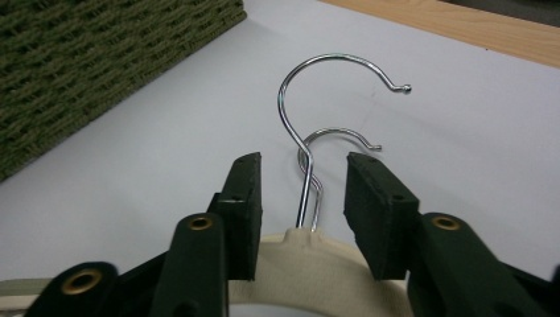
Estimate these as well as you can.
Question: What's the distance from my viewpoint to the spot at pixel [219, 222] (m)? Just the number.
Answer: 0.070

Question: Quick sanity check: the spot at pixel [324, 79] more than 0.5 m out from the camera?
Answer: No

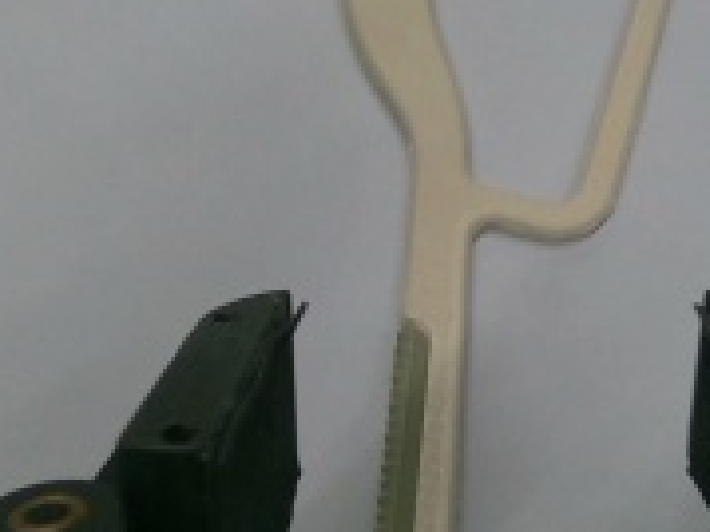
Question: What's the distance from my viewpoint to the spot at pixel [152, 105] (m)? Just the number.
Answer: 0.175

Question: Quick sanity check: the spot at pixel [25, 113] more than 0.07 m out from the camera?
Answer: Yes

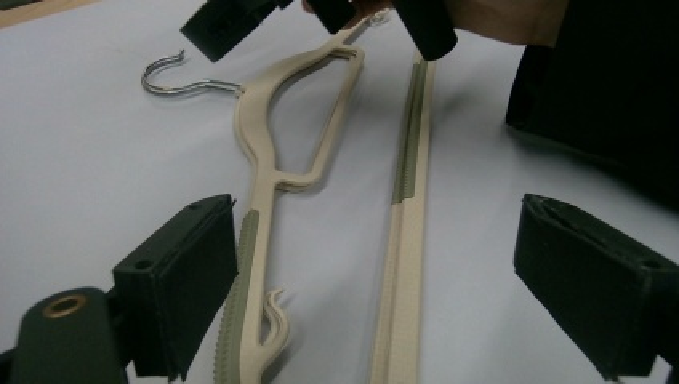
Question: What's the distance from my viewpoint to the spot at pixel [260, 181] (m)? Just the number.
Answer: 0.193

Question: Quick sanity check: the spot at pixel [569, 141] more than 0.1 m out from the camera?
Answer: Yes

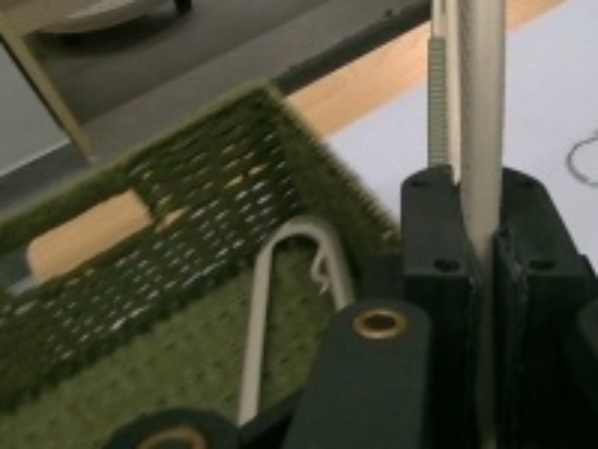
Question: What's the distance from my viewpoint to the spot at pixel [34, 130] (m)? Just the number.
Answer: 1.490

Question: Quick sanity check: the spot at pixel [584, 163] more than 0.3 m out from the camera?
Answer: Yes

